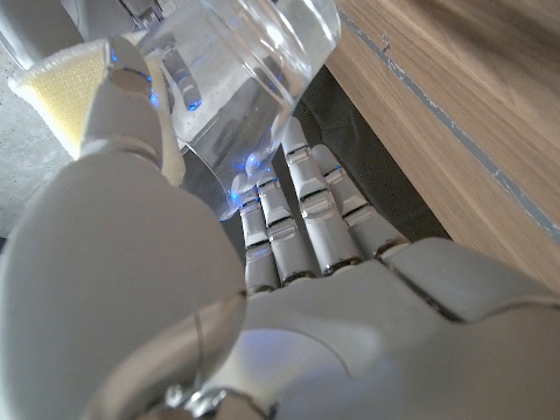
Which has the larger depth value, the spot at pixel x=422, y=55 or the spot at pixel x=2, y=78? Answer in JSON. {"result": "spot at pixel x=2, y=78"}
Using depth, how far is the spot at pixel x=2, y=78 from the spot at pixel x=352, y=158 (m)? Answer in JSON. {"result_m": 1.011}
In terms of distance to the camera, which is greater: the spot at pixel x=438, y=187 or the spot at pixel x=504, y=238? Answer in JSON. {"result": "spot at pixel x=438, y=187"}
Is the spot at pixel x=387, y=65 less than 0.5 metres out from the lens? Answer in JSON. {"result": true}
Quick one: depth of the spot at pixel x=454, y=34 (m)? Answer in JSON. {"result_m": 0.215}
